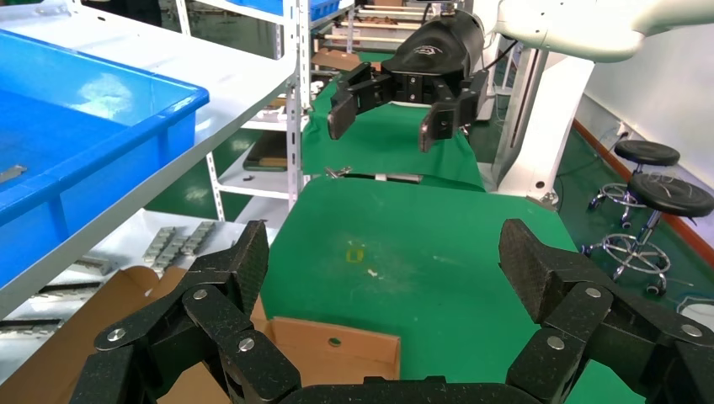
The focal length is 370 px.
Length of the straight line joining pixel [93, 280] and pixel [540, 87], in centimetres? Number only. -> 181.7
Quick one: depth of pixel [540, 87], in centimetres? Number only. -> 168.9
Not the pixel distance, the real one: how far is pixel [247, 203] from pixel [638, 326], in centimetres? Number only. -> 208.2
